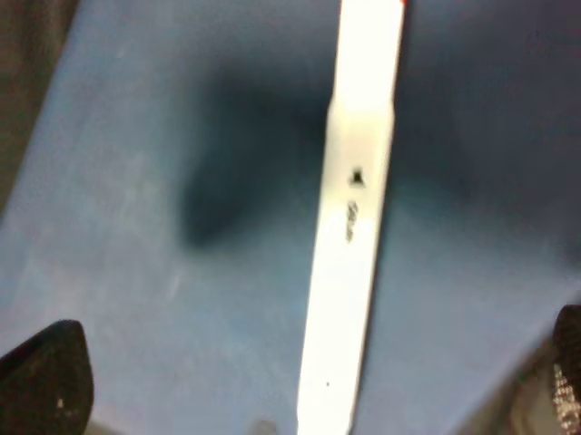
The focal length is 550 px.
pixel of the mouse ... No mouse in view.
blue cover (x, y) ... (137, 227)
